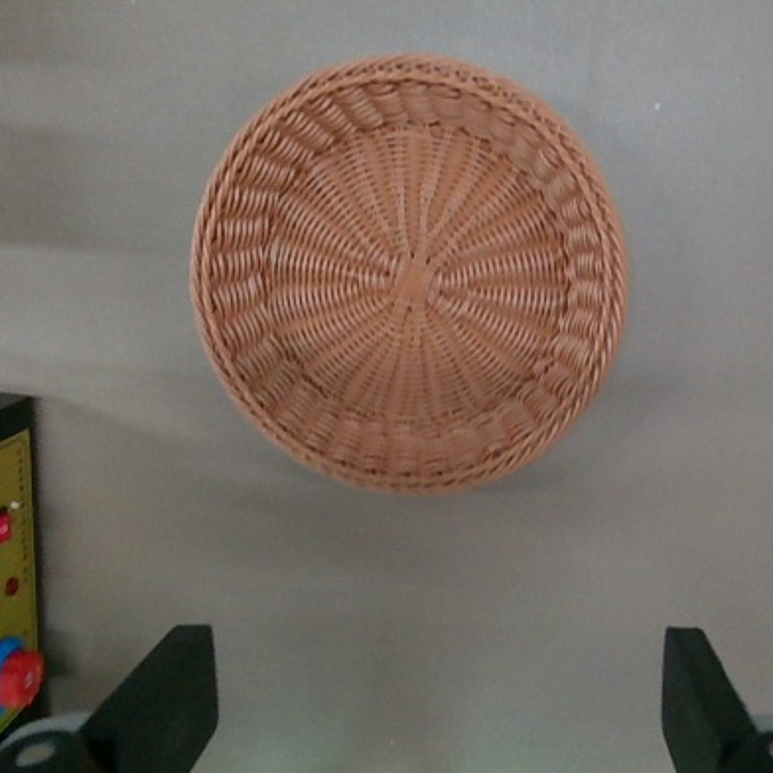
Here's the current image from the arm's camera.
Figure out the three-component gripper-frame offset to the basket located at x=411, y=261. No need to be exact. Left 51mm, up 82mm, forward 404mm
